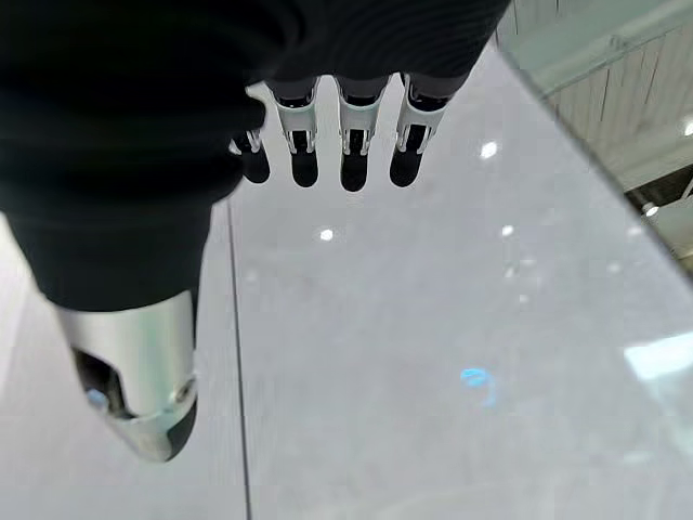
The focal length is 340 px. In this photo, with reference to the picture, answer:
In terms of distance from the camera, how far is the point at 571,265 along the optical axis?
469 mm

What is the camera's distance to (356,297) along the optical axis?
23.06 inches

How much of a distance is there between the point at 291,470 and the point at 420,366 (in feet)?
0.83

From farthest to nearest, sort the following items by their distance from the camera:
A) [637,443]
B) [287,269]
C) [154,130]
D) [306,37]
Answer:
[287,269] → [637,443] → [306,37] → [154,130]

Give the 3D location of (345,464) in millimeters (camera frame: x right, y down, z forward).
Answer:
(24, 277, 502)

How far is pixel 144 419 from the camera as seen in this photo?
0.238ft

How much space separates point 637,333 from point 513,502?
248 millimetres

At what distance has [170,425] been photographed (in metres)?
0.08

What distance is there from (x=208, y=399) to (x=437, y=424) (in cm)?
37.6

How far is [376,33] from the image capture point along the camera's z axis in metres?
0.07

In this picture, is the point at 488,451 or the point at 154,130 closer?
the point at 154,130

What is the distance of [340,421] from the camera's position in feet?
1.73

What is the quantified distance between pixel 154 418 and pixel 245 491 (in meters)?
0.54

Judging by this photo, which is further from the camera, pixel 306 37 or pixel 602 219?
pixel 602 219

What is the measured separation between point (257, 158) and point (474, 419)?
1.450 feet

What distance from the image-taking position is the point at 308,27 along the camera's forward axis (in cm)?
6.8

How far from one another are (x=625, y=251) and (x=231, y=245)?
66.8 cm

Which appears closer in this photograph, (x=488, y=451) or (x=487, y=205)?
(x=488, y=451)

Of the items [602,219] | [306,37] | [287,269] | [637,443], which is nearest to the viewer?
[306,37]

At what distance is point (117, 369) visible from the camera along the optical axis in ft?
0.21

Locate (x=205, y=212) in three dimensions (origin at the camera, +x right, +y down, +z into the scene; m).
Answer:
(-0.023, -0.012, 0.063)

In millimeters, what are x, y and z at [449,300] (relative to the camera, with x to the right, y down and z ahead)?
(186, 38, 527)

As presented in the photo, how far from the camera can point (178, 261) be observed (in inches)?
2.45
